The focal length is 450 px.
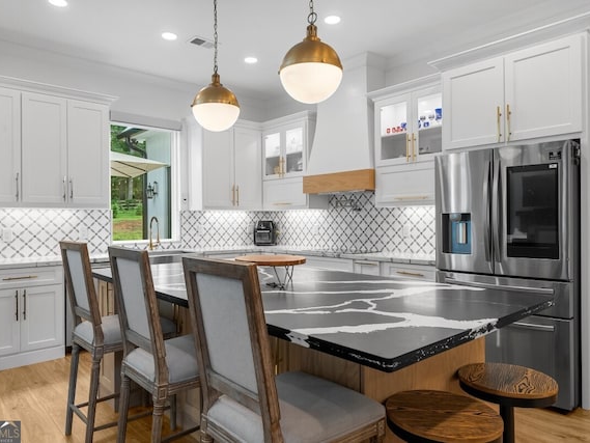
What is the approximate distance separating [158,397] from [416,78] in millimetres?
3758

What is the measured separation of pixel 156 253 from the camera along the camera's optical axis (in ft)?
15.6

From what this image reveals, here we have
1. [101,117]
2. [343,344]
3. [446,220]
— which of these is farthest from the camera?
[101,117]

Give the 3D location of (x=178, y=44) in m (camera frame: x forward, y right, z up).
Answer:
(4.12, -1.08, 1.65)

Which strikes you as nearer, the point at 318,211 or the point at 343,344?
the point at 343,344

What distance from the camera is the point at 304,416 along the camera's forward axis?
1.34m

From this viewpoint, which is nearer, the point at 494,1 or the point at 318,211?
the point at 494,1

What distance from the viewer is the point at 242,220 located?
5924 mm

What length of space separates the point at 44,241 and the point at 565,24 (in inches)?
181

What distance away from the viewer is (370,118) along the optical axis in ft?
14.5

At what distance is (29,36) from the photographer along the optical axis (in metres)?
3.92

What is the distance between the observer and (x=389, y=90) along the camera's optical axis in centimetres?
418

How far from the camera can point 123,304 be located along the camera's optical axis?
2.08m

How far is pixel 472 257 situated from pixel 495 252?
168 mm

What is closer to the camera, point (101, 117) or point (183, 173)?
point (101, 117)

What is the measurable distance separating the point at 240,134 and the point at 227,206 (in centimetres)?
92

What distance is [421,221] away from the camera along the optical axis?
4.34 meters

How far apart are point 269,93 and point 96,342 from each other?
4.23 m

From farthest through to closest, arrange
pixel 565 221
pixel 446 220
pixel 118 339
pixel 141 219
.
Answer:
pixel 141 219
pixel 446 220
pixel 565 221
pixel 118 339

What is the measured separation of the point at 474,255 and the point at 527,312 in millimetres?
1593

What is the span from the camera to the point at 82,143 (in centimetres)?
422

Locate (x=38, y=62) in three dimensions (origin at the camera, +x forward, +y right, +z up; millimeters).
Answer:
(4225, -2459, 1523)

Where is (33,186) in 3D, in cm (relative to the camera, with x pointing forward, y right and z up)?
(392, -233, 31)
